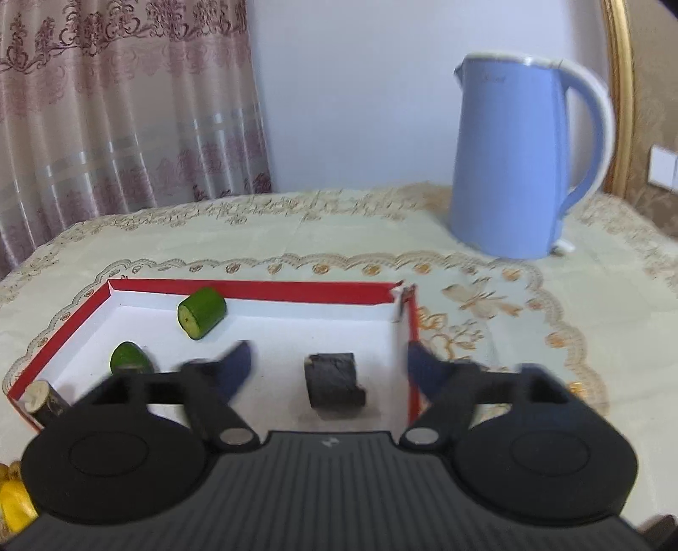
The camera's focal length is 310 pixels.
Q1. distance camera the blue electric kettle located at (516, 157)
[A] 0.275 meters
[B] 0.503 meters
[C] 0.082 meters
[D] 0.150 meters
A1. [A]

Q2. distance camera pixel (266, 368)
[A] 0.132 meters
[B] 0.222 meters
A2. [B]

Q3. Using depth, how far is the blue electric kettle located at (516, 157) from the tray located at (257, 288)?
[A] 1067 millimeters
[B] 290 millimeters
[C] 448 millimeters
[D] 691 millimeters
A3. [B]

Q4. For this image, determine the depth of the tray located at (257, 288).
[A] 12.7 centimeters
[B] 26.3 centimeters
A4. [B]

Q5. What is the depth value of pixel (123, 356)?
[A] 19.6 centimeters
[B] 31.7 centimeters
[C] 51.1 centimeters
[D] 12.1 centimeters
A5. [A]

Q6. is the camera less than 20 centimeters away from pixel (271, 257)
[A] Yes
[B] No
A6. [B]

